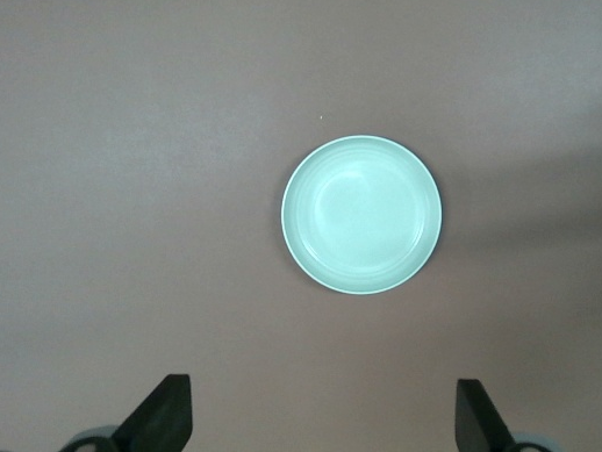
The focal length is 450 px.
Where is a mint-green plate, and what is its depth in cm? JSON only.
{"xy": [363, 205], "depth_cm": 53.9}
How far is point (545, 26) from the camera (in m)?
0.500
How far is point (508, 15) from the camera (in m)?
0.499
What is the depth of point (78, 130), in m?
0.529
